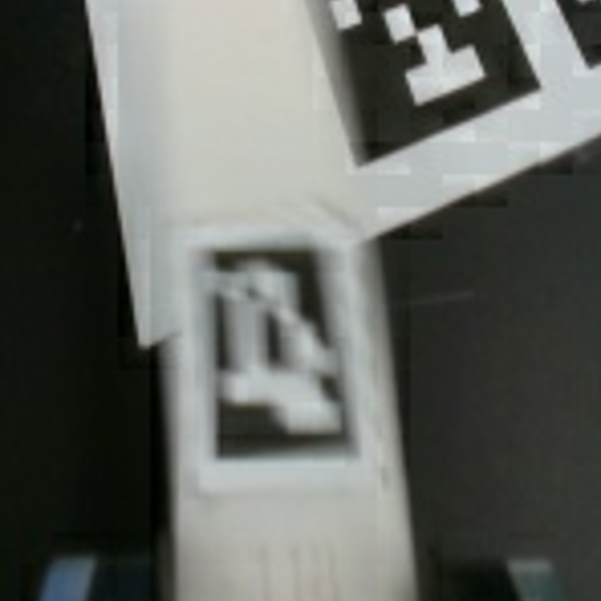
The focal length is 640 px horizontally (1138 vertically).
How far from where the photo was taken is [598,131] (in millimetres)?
154

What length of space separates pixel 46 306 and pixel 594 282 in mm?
113

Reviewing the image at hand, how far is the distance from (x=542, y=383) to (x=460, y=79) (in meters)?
0.047

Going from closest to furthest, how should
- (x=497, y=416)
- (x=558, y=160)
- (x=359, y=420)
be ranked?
(x=359, y=420) → (x=497, y=416) → (x=558, y=160)

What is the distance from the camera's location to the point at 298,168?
10.3 cm

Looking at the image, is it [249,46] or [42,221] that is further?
[42,221]

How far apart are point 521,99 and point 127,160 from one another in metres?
0.092

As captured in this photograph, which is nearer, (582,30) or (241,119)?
(241,119)

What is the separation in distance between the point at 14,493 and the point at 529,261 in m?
0.106

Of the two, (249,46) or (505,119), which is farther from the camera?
(505,119)

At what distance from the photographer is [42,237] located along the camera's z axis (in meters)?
0.130

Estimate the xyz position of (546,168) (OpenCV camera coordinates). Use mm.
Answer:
(55, -17, 149)

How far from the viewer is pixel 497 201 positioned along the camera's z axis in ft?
0.474

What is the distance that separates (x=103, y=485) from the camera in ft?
0.375

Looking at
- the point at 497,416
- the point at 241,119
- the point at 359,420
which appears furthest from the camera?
the point at 497,416

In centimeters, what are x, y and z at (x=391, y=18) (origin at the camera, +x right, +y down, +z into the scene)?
(2.3, -3.9, 16.0)

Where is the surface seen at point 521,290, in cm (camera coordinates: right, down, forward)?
(4.6, -0.1, 13.7)

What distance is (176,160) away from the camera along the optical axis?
10.1cm

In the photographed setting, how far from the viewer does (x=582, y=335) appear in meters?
0.135

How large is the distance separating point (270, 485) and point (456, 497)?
0.192 ft

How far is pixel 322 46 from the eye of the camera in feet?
0.507

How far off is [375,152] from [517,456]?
47mm

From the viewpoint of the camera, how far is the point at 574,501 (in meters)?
0.123
